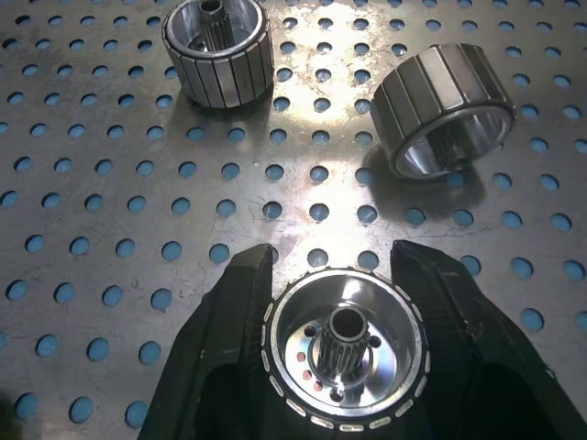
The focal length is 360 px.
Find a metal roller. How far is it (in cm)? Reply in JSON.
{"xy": [216, 40], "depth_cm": 13.0}
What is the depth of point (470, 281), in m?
0.082
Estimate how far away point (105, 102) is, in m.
0.146
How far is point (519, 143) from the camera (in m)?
0.132
